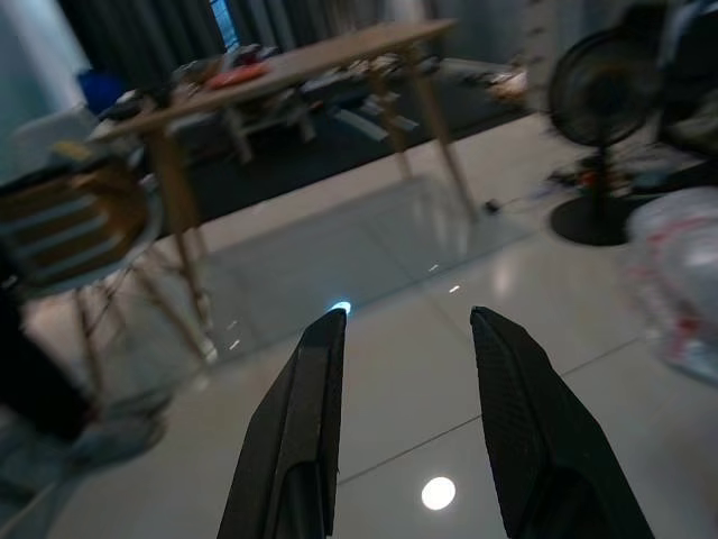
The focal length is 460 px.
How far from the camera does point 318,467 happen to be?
0.067 metres

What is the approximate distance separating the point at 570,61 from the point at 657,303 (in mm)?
726

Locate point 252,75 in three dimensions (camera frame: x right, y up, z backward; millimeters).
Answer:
(-312, 552, -1356)

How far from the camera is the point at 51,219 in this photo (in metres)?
1.084

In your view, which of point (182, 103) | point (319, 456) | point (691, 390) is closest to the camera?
point (319, 456)

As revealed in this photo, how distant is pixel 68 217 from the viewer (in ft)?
3.578

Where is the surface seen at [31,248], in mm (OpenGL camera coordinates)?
(-787, 32, -1105)

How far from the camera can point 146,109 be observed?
4.409 ft

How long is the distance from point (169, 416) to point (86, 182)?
64.8 cm

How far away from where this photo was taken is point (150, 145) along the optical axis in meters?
1.298

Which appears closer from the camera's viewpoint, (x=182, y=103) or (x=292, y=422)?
(x=292, y=422)

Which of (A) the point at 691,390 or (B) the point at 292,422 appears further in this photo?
(A) the point at 691,390

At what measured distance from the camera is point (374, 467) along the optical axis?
38.80 inches

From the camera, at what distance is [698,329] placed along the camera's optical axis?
3.281 ft

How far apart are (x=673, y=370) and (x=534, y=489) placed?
118.5cm

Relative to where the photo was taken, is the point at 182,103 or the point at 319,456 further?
the point at 182,103

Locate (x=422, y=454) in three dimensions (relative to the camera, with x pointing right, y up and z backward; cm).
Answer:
(13.8, -41.3, -98.5)

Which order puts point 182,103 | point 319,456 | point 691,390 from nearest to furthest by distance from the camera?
point 319,456 → point 691,390 → point 182,103

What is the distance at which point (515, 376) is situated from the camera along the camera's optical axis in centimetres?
8.0

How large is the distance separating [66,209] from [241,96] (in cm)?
51.7

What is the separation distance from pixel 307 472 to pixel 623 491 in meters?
0.045

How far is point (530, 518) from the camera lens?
0.244ft

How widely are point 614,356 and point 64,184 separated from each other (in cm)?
135.5
